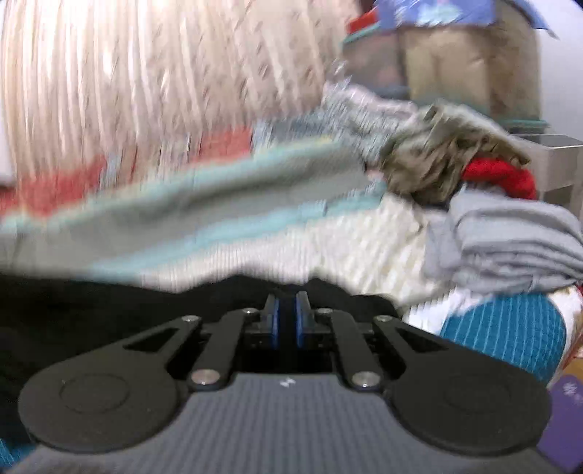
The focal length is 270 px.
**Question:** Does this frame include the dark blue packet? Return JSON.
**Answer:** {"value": false}

**Question:** Is a tall pale pleated curtain in the frame? Return JSON.
**Answer:** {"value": true}

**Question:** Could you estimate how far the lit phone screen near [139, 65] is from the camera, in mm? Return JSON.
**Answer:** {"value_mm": null}

**Question:** Determine whether point [398, 17] is positioned at a distance of less than 1200 millimeters from the camera. Return JSON.
**Answer:** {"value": true}

**Question:** please estimate depth for point [266, 230]
In mm, please. Return JSON.
**Answer:** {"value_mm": 534}

